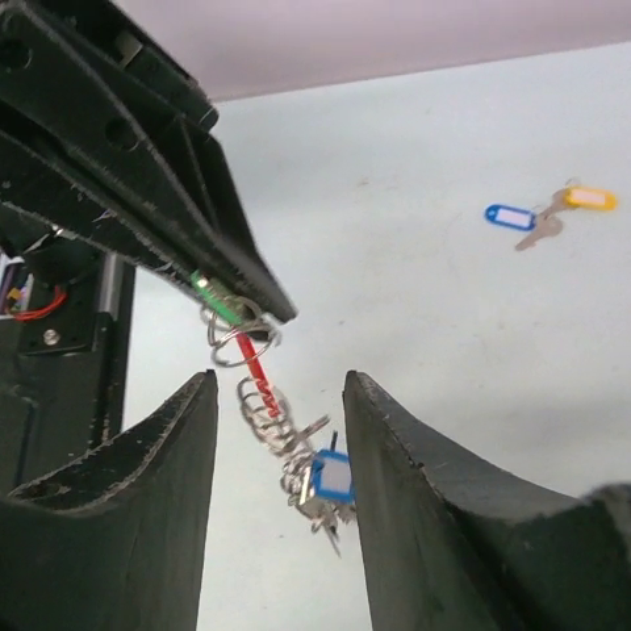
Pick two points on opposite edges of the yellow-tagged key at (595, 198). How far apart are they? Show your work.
Physical size ≈ 4.7 cm
Opposite edges: (566, 195), (617, 201)
Size in pixels = √((617 - 566)² + (201 - 195)²) = 51 px
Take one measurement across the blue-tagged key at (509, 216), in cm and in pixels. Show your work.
Physical size ≈ 4.7 cm
Opposite edges: (485, 211), (535, 223)
Size in pixels = √((535 - 485)² + (223 - 211)²) = 51 px
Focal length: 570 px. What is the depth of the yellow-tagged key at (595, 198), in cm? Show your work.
Distance = focal length × physical size / size in pixels = 570 × 4.7 / 51 = 52.5 cm
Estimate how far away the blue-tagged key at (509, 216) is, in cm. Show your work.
Distance = focal length × physical size / size in pixels = 570 × 4.7 / 51 = 52.5 cm
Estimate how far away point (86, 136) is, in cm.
15.1
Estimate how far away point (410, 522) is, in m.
0.075
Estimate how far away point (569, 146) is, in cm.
57.8
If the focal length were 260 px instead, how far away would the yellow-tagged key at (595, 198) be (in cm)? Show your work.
Distance = focal length × physical size / size in pixels = 260 × 4.7 / 51 = 24.0 cm
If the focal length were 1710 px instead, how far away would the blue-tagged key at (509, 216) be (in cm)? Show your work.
Distance = focal length × physical size / size in pixels = 1710 × 4.7 / 51 = 157.6 cm
